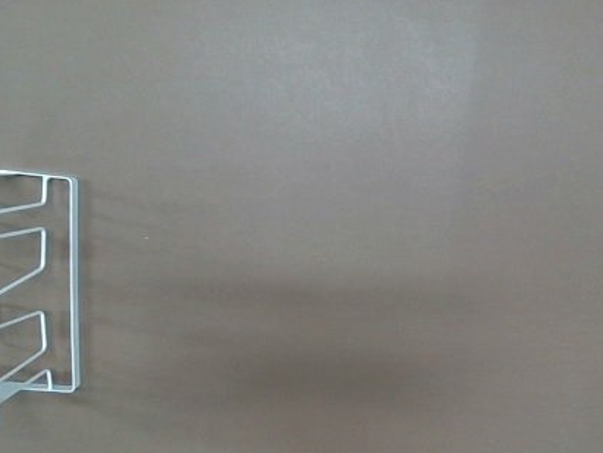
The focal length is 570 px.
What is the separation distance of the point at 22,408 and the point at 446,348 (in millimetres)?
470

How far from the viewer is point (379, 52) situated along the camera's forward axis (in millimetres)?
562

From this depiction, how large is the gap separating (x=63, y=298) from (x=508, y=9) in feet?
1.75

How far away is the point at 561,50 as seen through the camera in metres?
0.55

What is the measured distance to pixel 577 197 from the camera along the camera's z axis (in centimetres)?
56.7

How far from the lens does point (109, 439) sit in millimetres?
634

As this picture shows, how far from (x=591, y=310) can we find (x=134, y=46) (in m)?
0.54

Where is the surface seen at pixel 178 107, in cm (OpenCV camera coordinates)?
(-11.9, -11.5, 58.2)

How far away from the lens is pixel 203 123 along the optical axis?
58.2 cm

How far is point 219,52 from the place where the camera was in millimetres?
572

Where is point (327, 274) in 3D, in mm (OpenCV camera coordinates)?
(28, 51, 594)

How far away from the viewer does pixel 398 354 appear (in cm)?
60.0

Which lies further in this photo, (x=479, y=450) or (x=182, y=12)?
(x=479, y=450)

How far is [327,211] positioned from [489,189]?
0.17 m

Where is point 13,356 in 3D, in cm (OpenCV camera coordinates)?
(-30.8, 14.2, 62.6)

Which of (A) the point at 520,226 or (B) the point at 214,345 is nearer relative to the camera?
(A) the point at 520,226

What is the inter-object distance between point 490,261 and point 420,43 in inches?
9.03

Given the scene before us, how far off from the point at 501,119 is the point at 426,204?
0.11 metres

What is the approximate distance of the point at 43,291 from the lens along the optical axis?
0.61m

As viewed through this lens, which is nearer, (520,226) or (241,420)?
(520,226)

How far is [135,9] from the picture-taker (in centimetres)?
57.2
